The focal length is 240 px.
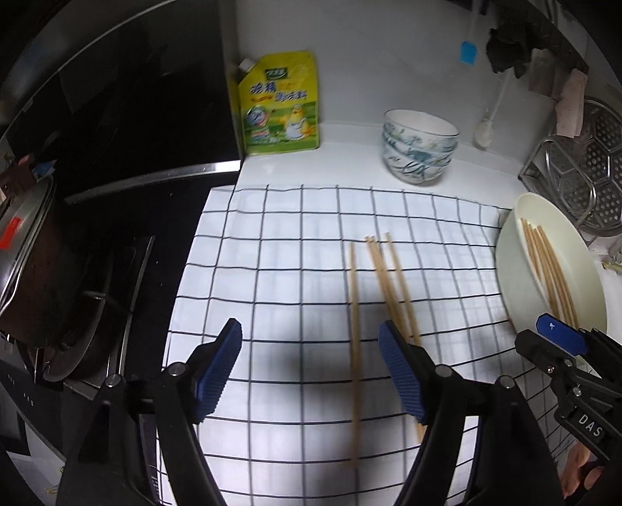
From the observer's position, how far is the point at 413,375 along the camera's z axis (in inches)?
2.80

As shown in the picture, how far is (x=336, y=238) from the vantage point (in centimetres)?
28.0

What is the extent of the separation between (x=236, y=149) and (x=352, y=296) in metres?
0.283

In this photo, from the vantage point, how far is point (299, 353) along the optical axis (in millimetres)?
211

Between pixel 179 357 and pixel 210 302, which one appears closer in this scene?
pixel 179 357

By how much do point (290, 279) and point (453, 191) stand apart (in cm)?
32.4

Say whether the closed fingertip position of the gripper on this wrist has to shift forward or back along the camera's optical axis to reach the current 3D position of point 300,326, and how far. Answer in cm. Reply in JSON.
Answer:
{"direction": "forward", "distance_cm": 9.5}

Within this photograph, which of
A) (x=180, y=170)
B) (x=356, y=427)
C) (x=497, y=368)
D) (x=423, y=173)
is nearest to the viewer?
(x=356, y=427)

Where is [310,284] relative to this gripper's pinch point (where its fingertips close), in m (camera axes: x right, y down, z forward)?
(0.001, -0.010, 0.119)

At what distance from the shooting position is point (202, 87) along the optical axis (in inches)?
9.30

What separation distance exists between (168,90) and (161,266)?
0.247 metres

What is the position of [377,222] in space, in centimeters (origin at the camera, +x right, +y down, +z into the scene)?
(8.6, -5.0, 29.4)

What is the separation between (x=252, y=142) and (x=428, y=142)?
0.277 m

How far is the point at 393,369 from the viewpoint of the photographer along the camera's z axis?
0.090m

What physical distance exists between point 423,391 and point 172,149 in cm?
42.8

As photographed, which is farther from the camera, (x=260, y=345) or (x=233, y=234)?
(x=233, y=234)

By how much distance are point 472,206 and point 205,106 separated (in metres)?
0.431

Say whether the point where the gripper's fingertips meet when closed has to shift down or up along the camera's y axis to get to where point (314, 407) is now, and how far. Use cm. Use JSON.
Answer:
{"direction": "down", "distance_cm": 9.6}

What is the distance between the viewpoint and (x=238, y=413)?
17.6 cm

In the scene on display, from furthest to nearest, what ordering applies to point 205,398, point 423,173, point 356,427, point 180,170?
1. point 180,170
2. point 423,173
3. point 356,427
4. point 205,398

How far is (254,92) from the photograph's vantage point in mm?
301

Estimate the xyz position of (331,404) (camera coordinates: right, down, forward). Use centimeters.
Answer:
(1.9, 12.9, 18.6)

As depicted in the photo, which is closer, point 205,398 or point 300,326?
point 205,398

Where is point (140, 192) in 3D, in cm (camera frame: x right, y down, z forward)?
(-30.2, -12.1, 33.3)

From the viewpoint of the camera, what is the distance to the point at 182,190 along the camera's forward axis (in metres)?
0.330

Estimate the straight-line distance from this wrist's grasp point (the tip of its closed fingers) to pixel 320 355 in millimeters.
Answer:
97

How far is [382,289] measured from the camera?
0.813 ft
